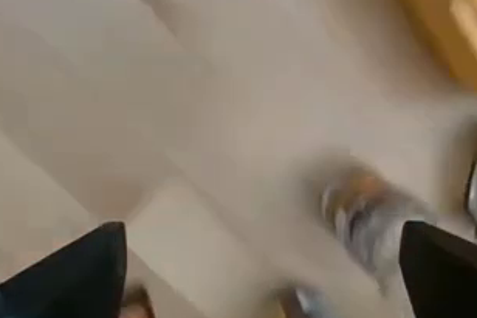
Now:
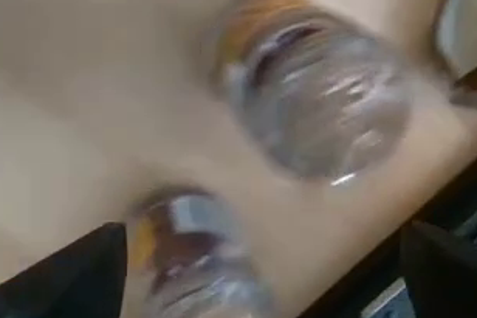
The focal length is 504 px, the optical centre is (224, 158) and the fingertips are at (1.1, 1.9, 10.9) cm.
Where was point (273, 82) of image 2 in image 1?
[362, 224]
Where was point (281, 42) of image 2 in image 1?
[366, 203]
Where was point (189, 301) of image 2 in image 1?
out of view
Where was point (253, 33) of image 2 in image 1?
[352, 195]
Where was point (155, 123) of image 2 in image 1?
[288, 242]
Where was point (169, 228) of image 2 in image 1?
[294, 307]
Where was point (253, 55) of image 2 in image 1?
[351, 209]
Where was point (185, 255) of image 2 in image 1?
out of view
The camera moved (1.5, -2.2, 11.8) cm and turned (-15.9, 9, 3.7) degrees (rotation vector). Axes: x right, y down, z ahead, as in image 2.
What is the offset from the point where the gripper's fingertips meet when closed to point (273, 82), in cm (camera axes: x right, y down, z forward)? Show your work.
In image 1: (362, 224)
Lens distortion: small
Corrected for the turn = (362, 224) rotated by (15.9, -9, -3.7) degrees = (279, 77)
Disparity in x = 279 − 273 = 6 px, too small to triangulate
Depth by eye ≈ 12.7 cm
Right of the camera = (x − centre x) × depth ÷ focal length = (273 − 224) × 12.7 ÷ 504 = 1.2 cm
Down from the camera = (y − centre y) × depth ÷ focal length = (82 − 158) × 12.7 ÷ 504 = -1.9 cm
From the fingertips = (right, down, depth) − fingertips = (1.2, -1.9, 12.7) − (1.1, 1.9, 10.9) = (0.1, -3.8, 1.8) cm
Between the fingers? no
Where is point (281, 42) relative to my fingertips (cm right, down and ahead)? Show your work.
In image 1: (366, 203)
Lens distortion: small, but the parallax is too slight for a reliable depth
Depth by eye ≈ 13.0 cm
Right of the camera = (x − centre x) × depth ÷ focal length = (281 − 224) × 13.0 ÷ 504 = 1.5 cm
Down from the camera = (y − centre y) × depth ÷ focal length = (42 − 158) × 13.0 ÷ 504 = -3.0 cm
From the fingertips = (right, down, depth) − fingertips = (1.5, -3.0, 13.0) − (1.1, 1.9, 10.9) = (0.4, -4.9, 2.1) cm
Between the fingers? no
